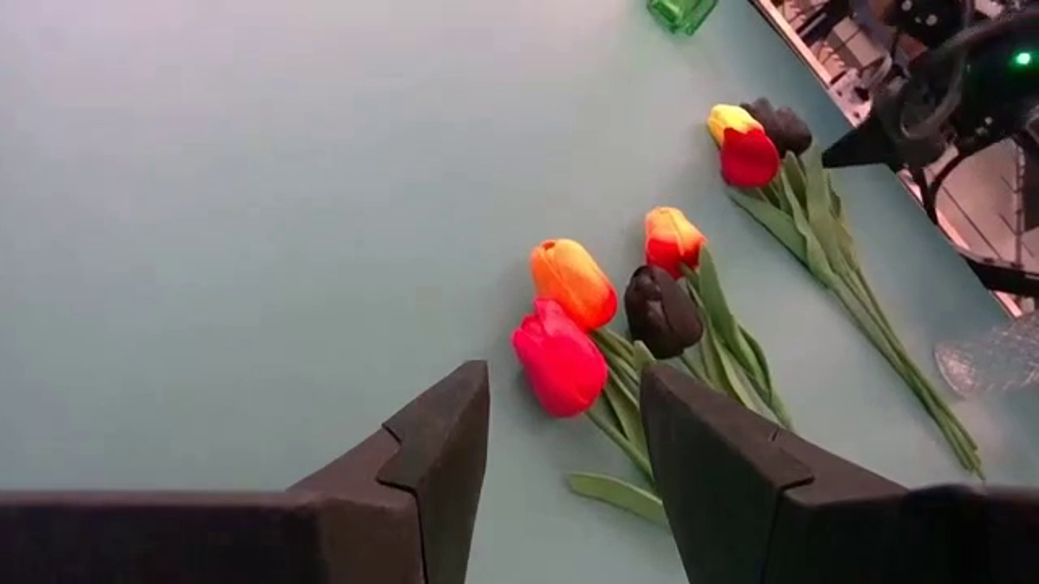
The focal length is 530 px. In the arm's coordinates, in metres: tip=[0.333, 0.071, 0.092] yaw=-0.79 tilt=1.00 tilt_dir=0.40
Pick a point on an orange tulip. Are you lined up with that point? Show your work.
Orange tulip: at (572, 283)
Where the gripper would land if lowered straight down: (406, 481)
Offset right in the picture ≈ 0.055 m
Offset up in the picture ≈ 0.084 m
Picture right, in the arm's axes = (cos(yaw), sin(yaw)) = (cos(-0.79), sin(-0.79)) = (0.704, -0.710)
Picture up, in the arm's axes = (-sin(yaw), cos(yaw)) = (0.710, 0.704)
Move = offset right × picture right + offset up × picture up = 0.055 × (0.704, -0.710) + 0.084 × (0.710, 0.704) = (0.098, 0.020) m
Target = tip + move = (0.333, 0.071) + (0.098, 0.020) = (0.431, 0.091) m
Distance to move = √(0.098² + 0.020²) = 0.100 m
Lined up (within 0.02 m)? 0.100 ≥ 0.02, so no
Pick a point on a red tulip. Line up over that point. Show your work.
Red tulip: at (557, 351)
Where the gripper would land if lowered straight down: (406, 481)
Offset right in the picture ≈ 0.048 m
Offset up in the picture ≈ 0.051 m
Picture right, in the arm's axes = (cos(yaw), sin(yaw)) = (cos(-0.79), sin(-0.79)) = (0.704, -0.710)
Picture up, in the arm's axes = (-sin(yaw), cos(yaw)) = (0.710, 0.704)
Move = offset right × picture right + offset up × picture up = 0.048 × (0.704, -0.710) + 0.051 × (0.710, 0.704) = (0.070, 0.002) m
Target = tip + move = (0.333, 0.071) + (0.070, 0.002) = (0.403, 0.073) m
Distance to move = √(0.070² + 0.002²) = 0.070 m
Lined up to begin with (within 0.02 m)? 0.070 ≥ 0.02, so no
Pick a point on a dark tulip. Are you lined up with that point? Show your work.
Dark tulip: at (666, 325)
Where the gripper would land if lowered straight down: (406, 481)
Offset right in the picture ≈ 0.110 m
Offset up in the picture ≈ 0.078 m
Picture right, in the arm's axes = (cos(yaw), sin(yaw)) = (cos(-0.79), sin(-0.79)) = (0.704, -0.710)
Picture up, in the arm's axes = (-sin(yaw), cos(yaw)) = (0.710, 0.704)
Move = offset right × picture right + offset up × picture up = 0.110 × (0.704, -0.710) + 0.078 × (0.710, 0.704) = (0.133, -0.023) m
Target = tip + move = (0.333, 0.071) + (0.133, -0.023) = (0.466, 0.048) m
Distance to move = √(0.133² + (-0.023)²) = 0.135 m
Lined up (within 0.02 m)? 0.135 ≥ 0.02, so no
